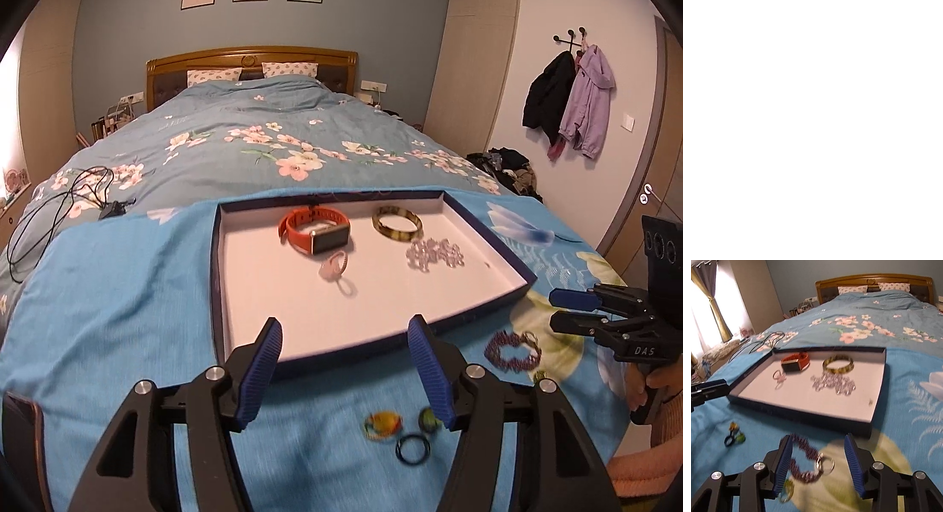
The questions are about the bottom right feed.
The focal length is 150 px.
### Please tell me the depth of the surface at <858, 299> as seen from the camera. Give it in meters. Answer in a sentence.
I'd say 1.560 metres.

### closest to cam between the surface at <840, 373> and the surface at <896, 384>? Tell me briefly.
Should be the surface at <896, 384>.

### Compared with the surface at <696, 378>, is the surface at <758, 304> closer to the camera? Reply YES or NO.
NO

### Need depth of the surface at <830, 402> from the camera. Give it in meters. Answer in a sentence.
It's roughly 0.217 metres from the lens.

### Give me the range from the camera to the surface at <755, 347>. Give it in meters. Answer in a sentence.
The surface at <755, 347> sits about 0.941 metres away.

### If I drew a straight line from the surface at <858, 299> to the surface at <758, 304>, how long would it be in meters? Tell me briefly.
Straight line: 1.753 metres.

